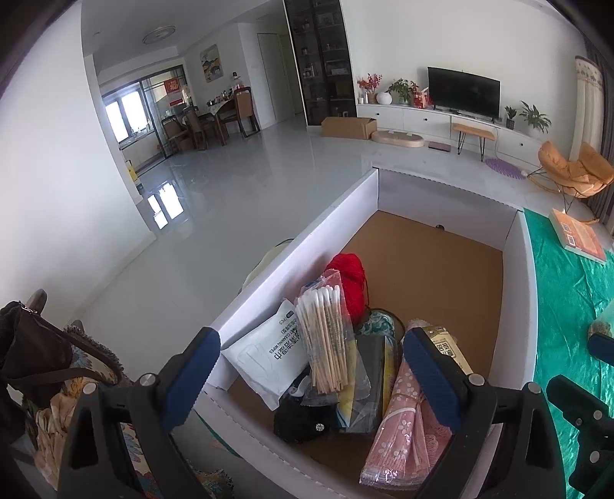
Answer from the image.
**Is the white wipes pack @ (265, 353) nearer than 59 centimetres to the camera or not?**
yes

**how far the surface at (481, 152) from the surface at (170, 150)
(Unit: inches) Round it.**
About 205 inches.

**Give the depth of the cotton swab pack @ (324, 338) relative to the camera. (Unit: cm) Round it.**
It's roughly 26 centimetres from the lens.

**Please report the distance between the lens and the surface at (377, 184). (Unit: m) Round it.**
Roughly 0.45 metres.

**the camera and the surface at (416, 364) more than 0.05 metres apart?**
yes

